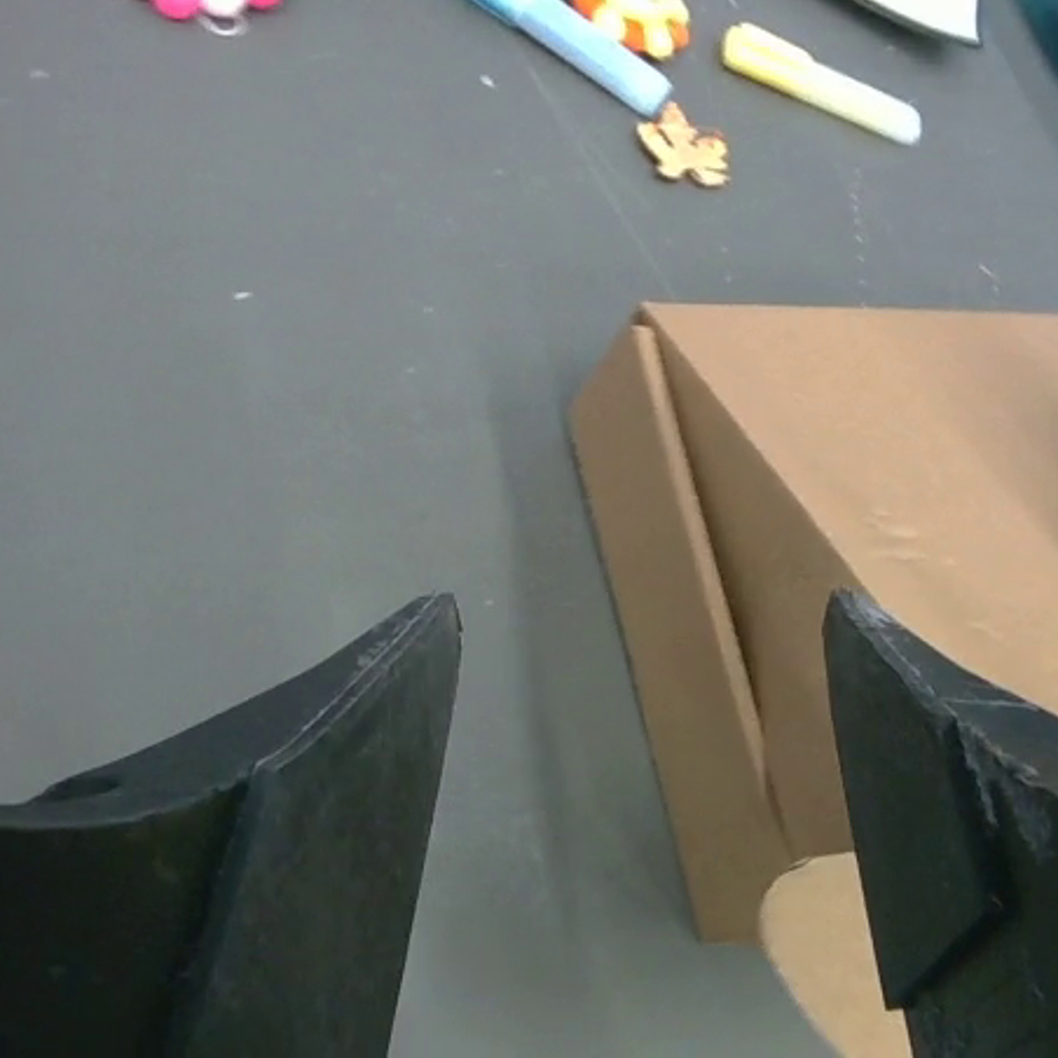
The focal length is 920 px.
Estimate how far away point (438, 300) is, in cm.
33.5
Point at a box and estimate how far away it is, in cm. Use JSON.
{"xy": [778, 459], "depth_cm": 24.1}
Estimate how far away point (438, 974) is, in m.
0.242
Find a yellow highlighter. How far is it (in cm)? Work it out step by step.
Location: (764, 57)
Endpoints: (723, 37), (918, 135)
Size in pixels = sqrt((918 - 723)^2 + (135 - 37)^2) = 218 px
Actual size: about 12.0 cm
Depth = focal length * actual size / size in pixels = 920 * 12.0 / 218 = 50.6 cm
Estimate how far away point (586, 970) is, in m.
0.257
